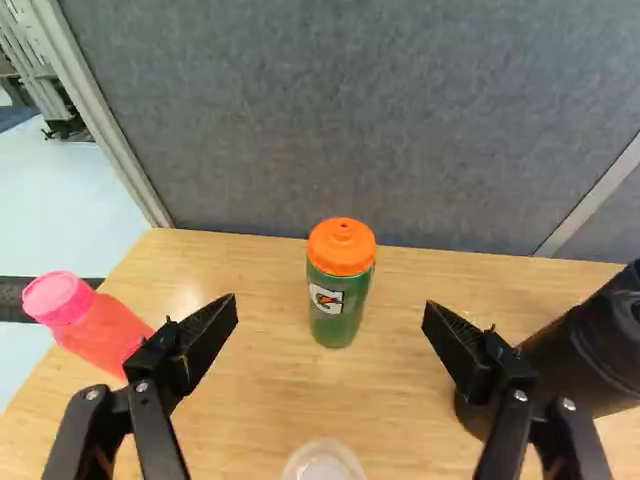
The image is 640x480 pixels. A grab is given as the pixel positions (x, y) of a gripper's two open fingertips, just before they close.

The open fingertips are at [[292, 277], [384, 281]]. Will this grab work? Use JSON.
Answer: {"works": false, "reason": "slips"}

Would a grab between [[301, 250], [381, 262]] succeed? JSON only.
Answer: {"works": true}

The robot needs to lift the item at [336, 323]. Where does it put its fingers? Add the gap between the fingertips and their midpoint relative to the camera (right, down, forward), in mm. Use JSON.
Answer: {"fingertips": [[298, 250], [384, 258]], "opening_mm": 90, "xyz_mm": [14, 5, 246]}

